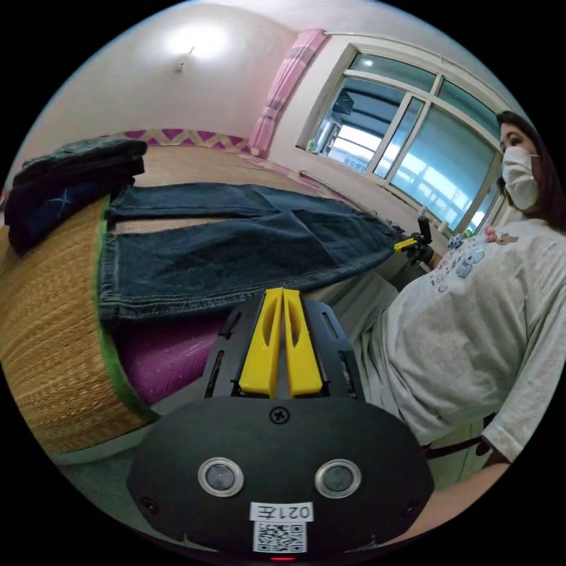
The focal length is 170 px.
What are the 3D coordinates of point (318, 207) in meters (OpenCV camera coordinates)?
(0.122, -0.311, 0.595)

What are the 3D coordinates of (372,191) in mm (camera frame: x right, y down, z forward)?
(737, -832, 1186)

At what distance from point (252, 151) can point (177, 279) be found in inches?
92.25

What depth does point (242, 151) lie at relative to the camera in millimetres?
1706

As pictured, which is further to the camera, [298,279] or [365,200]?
[365,200]

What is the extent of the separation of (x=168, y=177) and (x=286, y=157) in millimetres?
1639

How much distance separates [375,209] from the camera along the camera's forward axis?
121.9 cm

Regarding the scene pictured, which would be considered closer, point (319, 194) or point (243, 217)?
point (243, 217)

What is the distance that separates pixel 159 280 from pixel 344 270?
0.349 meters

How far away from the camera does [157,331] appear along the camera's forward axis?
139 millimetres

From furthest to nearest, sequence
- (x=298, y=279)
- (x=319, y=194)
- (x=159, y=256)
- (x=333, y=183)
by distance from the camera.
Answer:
(x=333, y=183), (x=319, y=194), (x=298, y=279), (x=159, y=256)

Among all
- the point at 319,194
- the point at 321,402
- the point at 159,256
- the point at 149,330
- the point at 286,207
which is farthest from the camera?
the point at 319,194

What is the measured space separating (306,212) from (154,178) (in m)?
0.502

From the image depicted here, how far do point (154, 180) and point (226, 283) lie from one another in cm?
47.1

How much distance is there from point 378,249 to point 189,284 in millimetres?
646

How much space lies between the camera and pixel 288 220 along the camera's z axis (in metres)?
0.380

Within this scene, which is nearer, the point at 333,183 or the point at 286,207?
the point at 286,207

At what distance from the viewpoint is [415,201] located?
1079 millimetres

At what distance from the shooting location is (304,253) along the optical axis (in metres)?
0.323

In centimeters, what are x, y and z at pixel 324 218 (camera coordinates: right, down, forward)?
(11.9, -22.3, 49.8)

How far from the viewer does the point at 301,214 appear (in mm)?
441

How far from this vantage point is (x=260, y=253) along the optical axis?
0.895ft

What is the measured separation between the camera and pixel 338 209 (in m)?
0.721
